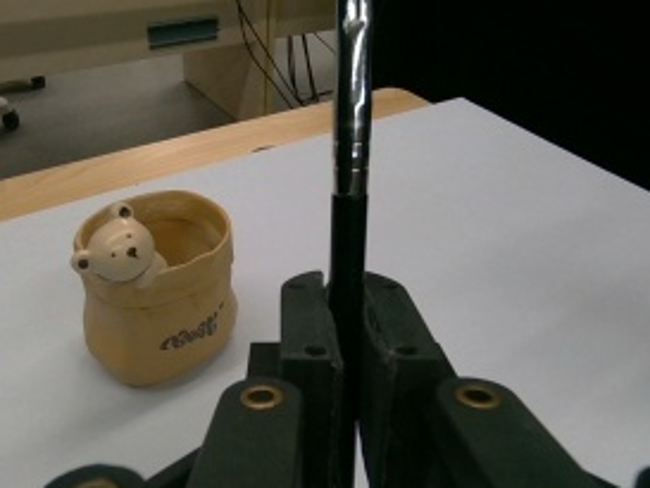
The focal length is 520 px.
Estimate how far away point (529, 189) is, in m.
0.461
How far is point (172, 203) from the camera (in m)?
0.285
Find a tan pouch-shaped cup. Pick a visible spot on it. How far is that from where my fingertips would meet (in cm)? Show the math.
Where the fingertips would meet: pixel (331, 315), depth: about 11.2 cm
Tan pouch-shaped cup: pixel (158, 291), depth: about 23.8 cm
Forward = object depth - fingertip depth = 23.8 - 11.2 = 12.6 cm
Right of the fingertips: about -6.8 cm
Down from the fingertips: about -0.3 cm
Distance = sqrt(forward^2 + right^2 + down^2) = sqrt(12.6^2 + (-6.8)^2 + (-0.3)^2) = 14.3 cm
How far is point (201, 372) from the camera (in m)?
0.290
